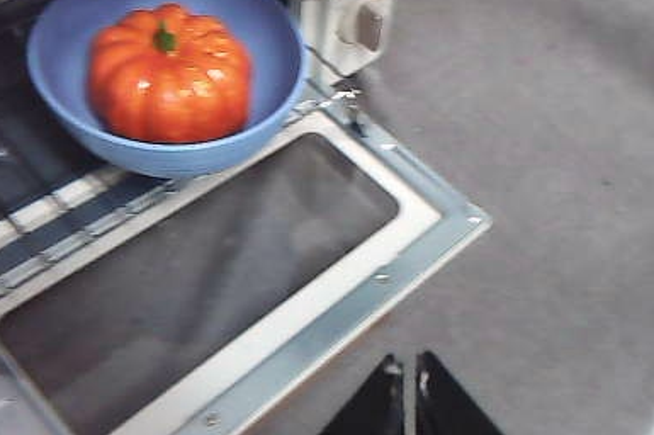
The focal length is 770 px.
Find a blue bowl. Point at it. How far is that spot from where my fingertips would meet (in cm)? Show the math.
Where the fingertips would meet: at (417, 378), depth ≈ 12.3 cm
Blue bowl: at (94, 4), depth ≈ 41.5 cm
Ahead = object depth − fingertip depth = 41.5 − 12.3 = 29.2 cm
Right of the fingertips ≈ -17.0 cm
Down from the fingertips ≈ -13.1 cm
Distance = √(ahead² + right² + down²) = √(29.2² + (-17.0)² + (-13.1)²) = 36.2 cm
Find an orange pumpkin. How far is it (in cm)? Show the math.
Pixel: (169, 73)
Edges: (89, 73), (250, 73)
Span in the image = 250 − 89 = 161 px
Physical span ≈ 8.0 cm
Distance = focal length × physical span ÷ span in the image = 770 × 8.0 ÷ 161 = 38.3 cm
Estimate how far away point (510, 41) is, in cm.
66.4
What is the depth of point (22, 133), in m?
0.481
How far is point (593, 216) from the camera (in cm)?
55.9
